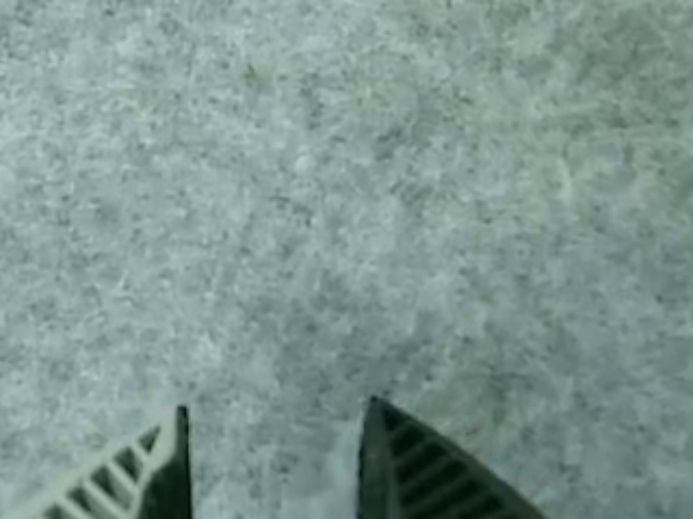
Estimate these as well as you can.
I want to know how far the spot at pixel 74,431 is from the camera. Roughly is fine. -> 6 inches.
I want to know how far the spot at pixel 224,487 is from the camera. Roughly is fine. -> 6 inches.
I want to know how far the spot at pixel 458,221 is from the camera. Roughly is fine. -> 7 inches.
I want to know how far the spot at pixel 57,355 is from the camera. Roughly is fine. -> 6 inches.
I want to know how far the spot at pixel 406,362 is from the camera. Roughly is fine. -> 6 inches.
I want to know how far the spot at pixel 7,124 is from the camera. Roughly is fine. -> 7 inches.
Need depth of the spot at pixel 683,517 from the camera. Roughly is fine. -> 6 inches.
